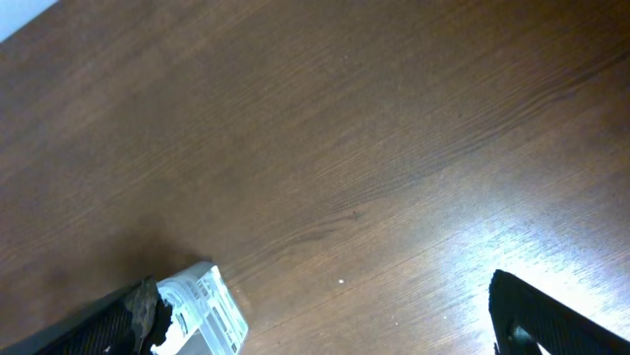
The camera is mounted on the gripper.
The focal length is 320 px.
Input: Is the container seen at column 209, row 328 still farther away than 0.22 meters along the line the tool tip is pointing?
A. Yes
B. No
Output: B
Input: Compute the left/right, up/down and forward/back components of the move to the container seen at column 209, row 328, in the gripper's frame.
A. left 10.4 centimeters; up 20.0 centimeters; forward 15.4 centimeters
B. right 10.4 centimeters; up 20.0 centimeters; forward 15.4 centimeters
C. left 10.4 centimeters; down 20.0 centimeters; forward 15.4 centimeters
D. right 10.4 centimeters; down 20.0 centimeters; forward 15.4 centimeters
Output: C
